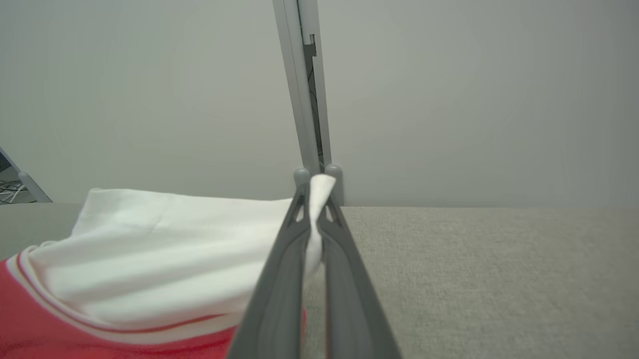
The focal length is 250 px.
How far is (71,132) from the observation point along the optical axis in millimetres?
591

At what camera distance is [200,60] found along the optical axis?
44.5 cm

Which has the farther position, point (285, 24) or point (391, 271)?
point (285, 24)

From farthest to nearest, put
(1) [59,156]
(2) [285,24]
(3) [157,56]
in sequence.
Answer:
(1) [59,156] → (3) [157,56] → (2) [285,24]

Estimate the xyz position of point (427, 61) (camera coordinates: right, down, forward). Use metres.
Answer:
(0.180, -0.191, 0.397)

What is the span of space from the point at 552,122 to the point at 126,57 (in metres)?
0.80

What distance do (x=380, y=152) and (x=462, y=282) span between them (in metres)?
0.35

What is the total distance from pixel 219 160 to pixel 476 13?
54.7 cm

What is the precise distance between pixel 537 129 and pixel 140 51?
744 mm

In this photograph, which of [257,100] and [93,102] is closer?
[257,100]

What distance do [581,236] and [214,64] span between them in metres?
0.56

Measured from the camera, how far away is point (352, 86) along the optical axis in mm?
442

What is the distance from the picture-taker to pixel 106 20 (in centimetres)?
42.7

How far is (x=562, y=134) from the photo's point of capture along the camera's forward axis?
0.42 m

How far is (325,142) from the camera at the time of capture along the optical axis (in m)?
0.52

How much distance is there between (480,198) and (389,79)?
328 millimetres

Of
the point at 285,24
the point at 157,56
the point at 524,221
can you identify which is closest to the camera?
the point at 524,221

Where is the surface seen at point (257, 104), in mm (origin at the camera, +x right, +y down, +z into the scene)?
(-118, -142, 478)

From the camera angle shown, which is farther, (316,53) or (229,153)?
(229,153)

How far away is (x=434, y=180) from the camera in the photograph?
519 mm

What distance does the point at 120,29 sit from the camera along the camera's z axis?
0.43m

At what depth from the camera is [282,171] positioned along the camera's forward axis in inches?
21.97

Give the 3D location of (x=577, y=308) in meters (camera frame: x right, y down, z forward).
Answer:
(0.178, 0.091, 0.155)
